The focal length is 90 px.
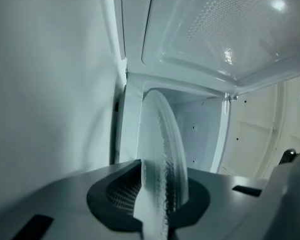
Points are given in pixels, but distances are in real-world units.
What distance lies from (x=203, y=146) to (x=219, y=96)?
0.134 meters

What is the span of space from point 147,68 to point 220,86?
133 millimetres

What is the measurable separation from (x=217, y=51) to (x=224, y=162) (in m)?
0.231

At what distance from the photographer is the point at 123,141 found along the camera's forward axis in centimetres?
14.0

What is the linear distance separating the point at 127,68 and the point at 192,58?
8.8cm

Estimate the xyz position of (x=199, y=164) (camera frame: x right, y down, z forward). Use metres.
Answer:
(0.138, 0.124, 0.236)

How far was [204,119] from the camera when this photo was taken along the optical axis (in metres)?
0.241

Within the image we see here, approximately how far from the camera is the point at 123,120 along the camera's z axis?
138 millimetres

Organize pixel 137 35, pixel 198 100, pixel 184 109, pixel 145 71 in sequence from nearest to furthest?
1. pixel 137 35
2. pixel 145 71
3. pixel 198 100
4. pixel 184 109

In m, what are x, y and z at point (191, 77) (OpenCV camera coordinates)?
(0.063, -0.064, 0.129)

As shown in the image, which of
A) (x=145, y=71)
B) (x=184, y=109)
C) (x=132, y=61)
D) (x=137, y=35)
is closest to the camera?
(x=137, y=35)

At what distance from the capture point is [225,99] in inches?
7.02

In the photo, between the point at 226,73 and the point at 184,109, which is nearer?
the point at 226,73

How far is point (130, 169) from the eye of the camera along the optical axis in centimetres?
8.5

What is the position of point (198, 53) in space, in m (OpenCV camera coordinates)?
(0.057, -0.077, 0.089)

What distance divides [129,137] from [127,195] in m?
0.079

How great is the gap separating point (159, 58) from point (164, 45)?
0.018 m

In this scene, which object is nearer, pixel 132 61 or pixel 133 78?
pixel 132 61

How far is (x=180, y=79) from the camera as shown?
140mm

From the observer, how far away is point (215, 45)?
7.2cm

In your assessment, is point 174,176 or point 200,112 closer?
point 174,176

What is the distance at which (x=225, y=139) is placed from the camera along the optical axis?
0.613 feet

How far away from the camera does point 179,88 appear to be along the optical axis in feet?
0.538
